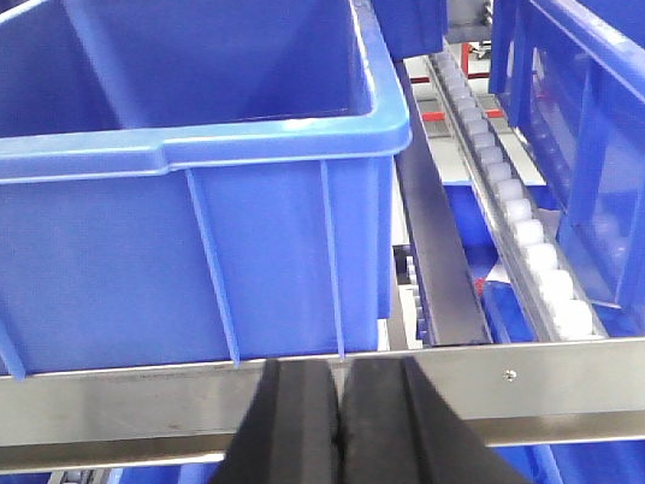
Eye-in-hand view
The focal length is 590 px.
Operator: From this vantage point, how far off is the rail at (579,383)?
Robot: 15.0 in
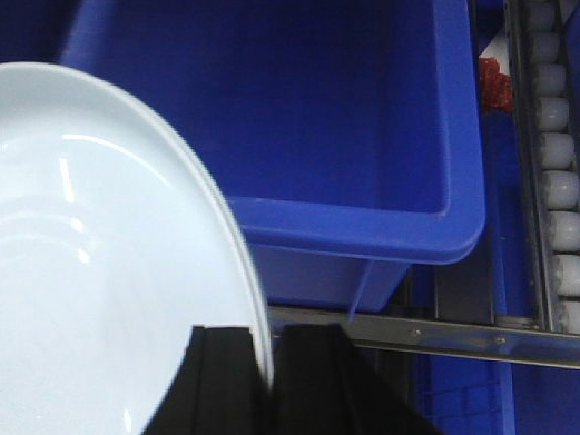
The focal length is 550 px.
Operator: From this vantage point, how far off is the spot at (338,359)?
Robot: 3.8 in
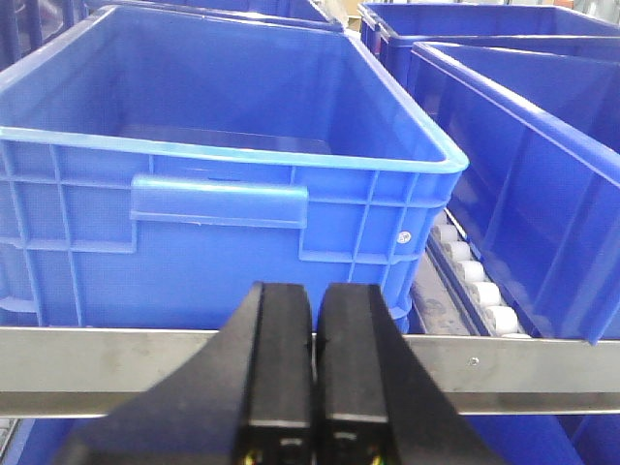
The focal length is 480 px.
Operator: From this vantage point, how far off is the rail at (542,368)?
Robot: 15.6 in
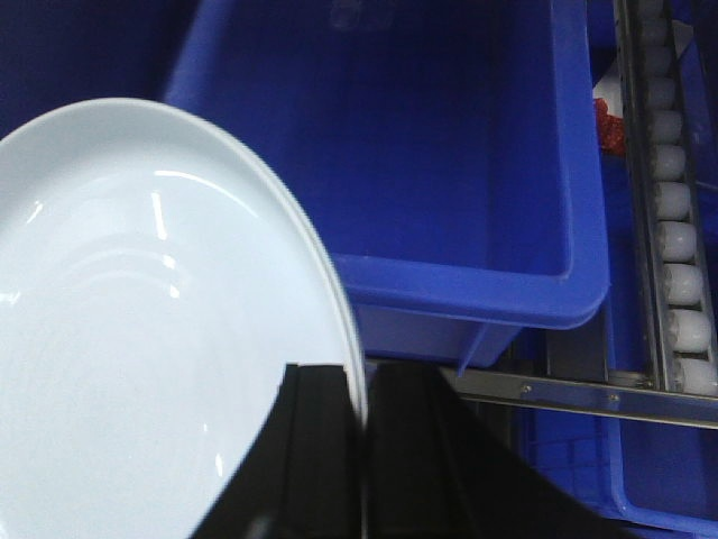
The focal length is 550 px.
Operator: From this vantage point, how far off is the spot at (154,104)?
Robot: 5.5 in
